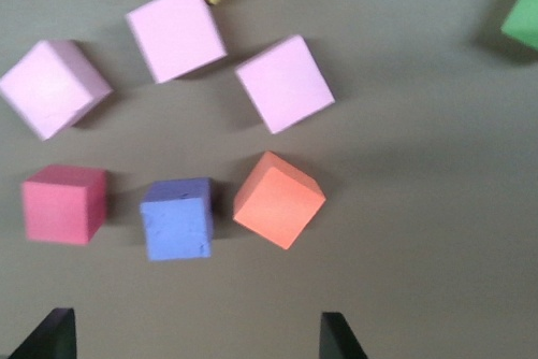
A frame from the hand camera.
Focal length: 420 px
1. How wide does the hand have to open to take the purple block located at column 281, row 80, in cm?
6.0
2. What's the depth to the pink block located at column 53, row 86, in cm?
35.5
